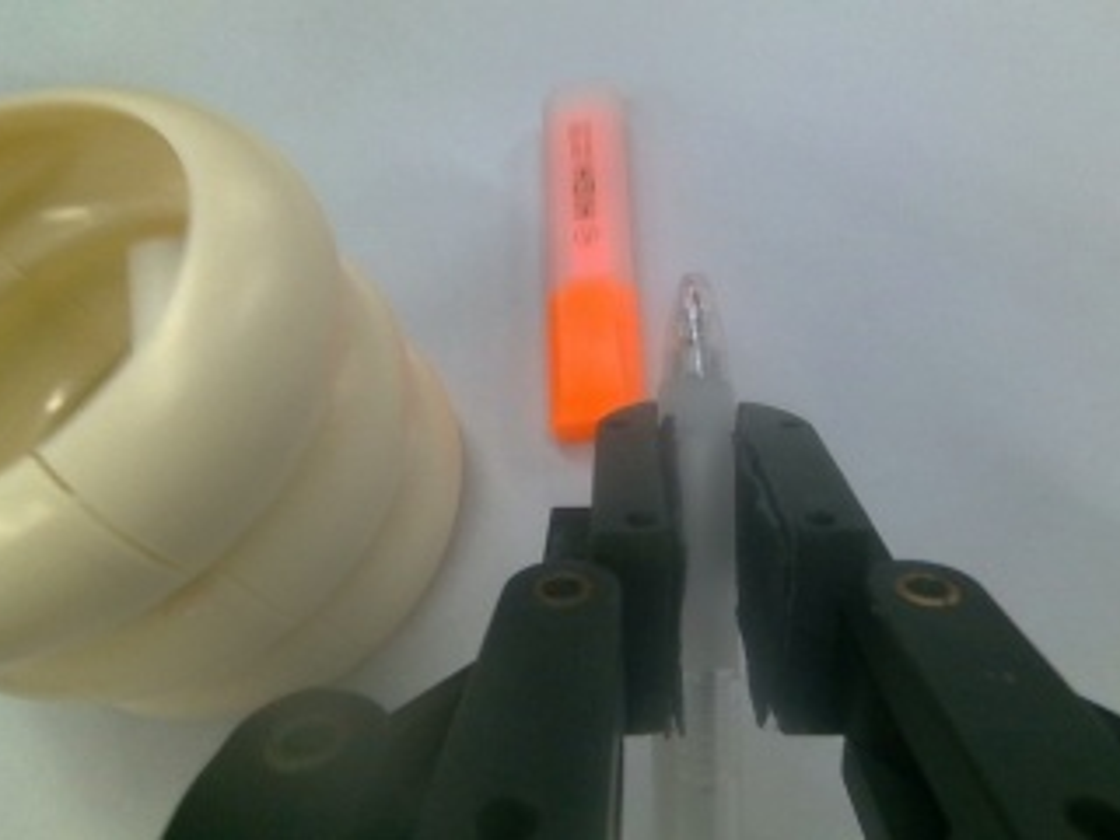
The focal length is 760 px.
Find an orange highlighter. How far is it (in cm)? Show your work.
Location: (596, 369)
Edge pixels: (547, 268), (631, 264)
Apparent size = sqrt((631 - 547)^2 + (268 - 264)^2) = 84 px
Actual size ≈ 2.3 cm
Depth = focal length * actual size / apparent size = 760 * 2.3 / 84 = 20.8 cm
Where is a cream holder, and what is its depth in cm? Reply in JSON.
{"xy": [173, 439], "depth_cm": 10.2}
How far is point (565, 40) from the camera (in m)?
0.268
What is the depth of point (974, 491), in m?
0.179
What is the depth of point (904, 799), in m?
0.060
